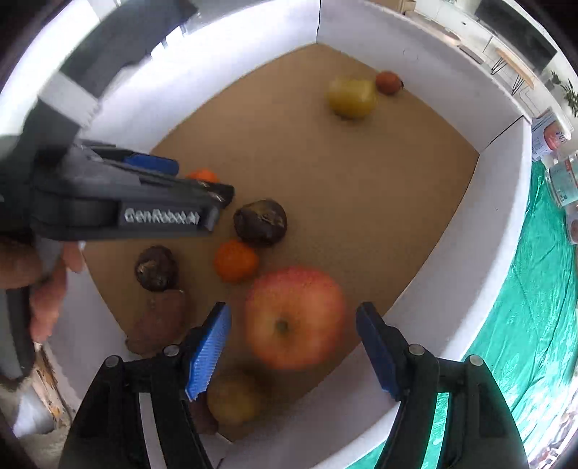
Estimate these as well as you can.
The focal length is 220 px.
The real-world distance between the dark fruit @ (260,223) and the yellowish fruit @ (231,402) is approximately 13.7 cm.
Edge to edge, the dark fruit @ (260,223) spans 3.9 cm.
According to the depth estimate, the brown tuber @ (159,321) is 14.3 cm from the camera.
